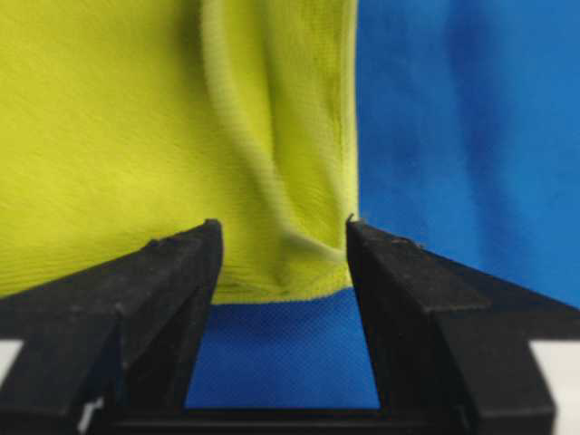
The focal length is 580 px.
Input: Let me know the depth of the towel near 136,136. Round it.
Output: 20 cm
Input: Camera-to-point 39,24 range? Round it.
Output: 20 cm
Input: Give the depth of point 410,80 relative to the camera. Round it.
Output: 21 cm
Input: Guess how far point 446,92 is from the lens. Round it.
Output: 21 cm
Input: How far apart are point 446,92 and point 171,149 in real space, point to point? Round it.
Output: 10 cm
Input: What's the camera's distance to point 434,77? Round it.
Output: 21 cm
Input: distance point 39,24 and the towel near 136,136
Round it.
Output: 5 cm
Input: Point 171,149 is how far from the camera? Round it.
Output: 19 cm
